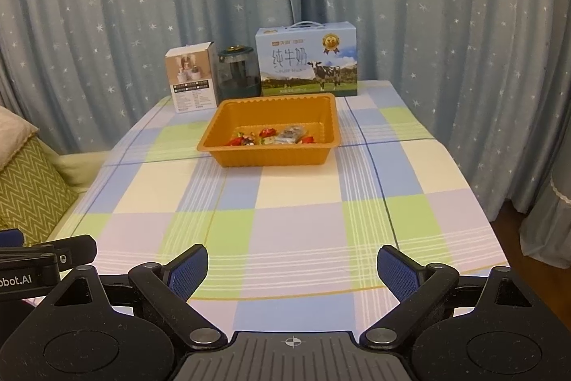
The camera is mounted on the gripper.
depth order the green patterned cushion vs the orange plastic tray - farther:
green patterned cushion
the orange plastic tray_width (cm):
27
